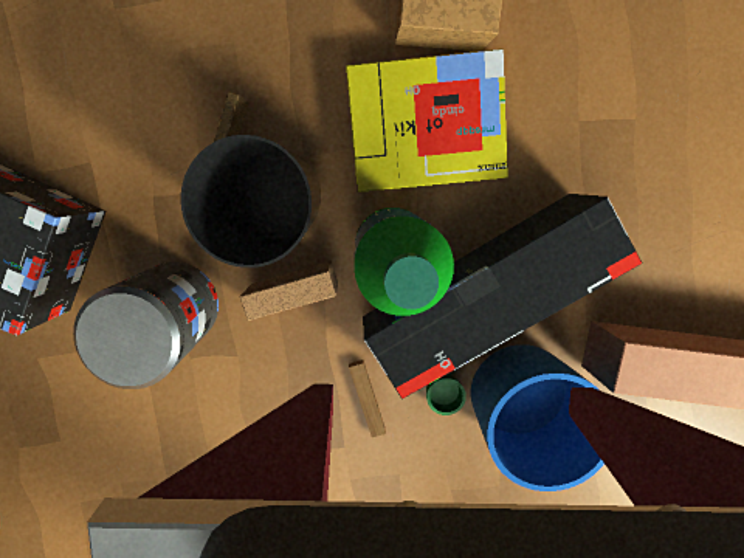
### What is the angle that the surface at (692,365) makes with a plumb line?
90°

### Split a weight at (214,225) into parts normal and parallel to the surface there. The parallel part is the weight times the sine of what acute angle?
89°

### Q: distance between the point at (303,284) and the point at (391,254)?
11.6 cm

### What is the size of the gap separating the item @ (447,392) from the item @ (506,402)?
0.7 cm

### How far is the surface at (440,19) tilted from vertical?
89°

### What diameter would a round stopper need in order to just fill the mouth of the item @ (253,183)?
7.8 cm

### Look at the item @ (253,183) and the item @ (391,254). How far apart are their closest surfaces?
3.5 cm

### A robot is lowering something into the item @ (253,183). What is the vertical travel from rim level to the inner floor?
11.7 cm

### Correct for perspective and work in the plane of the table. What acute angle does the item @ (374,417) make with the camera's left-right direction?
73°

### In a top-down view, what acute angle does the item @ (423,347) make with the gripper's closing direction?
32°

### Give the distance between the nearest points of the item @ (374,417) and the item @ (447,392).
4.4 cm

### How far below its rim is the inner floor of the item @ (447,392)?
1.3 cm

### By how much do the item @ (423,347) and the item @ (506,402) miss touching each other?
3.0 cm

